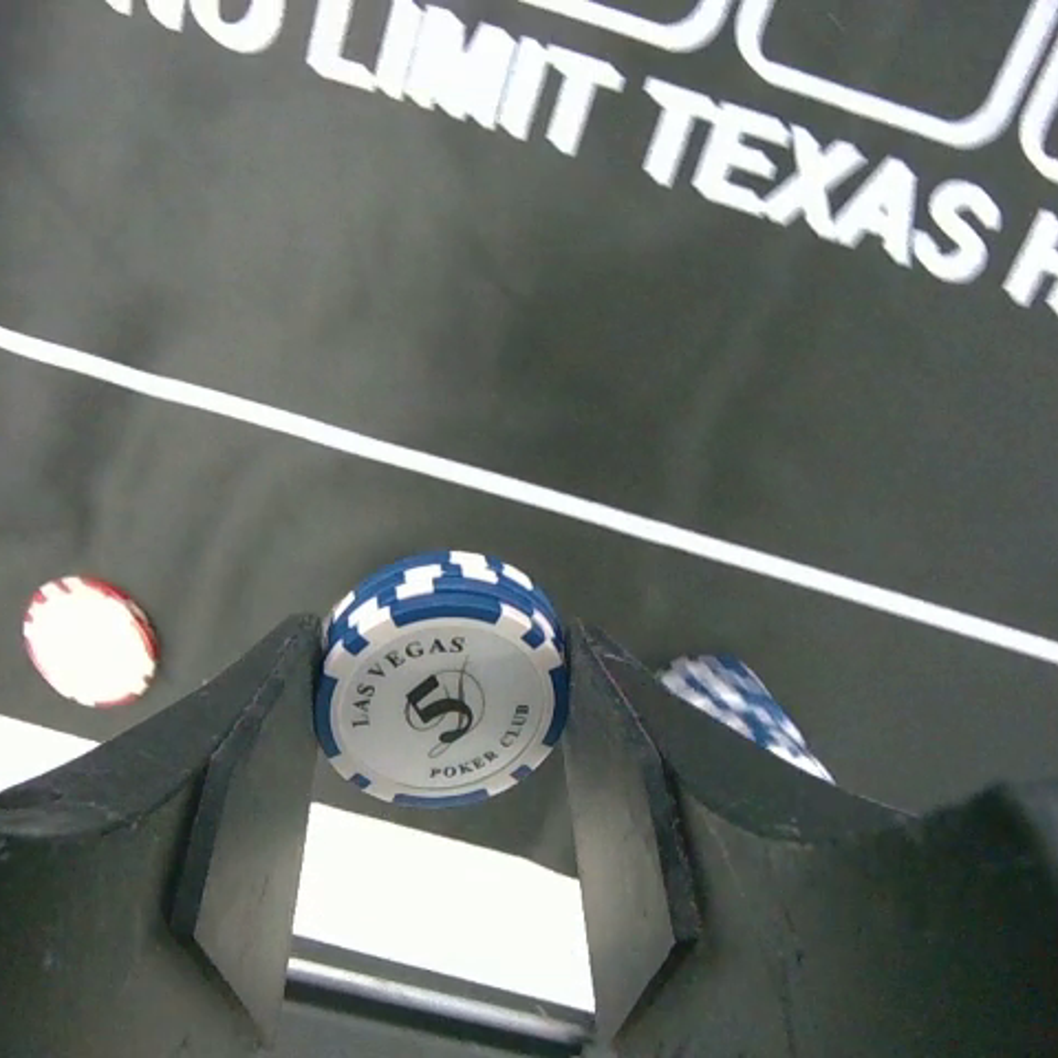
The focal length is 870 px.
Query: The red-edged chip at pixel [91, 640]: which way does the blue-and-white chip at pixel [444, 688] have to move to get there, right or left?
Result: Left
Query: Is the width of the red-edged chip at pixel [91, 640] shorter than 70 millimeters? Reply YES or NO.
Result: YES
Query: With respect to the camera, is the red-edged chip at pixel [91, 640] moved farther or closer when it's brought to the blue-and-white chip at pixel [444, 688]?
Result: Closer
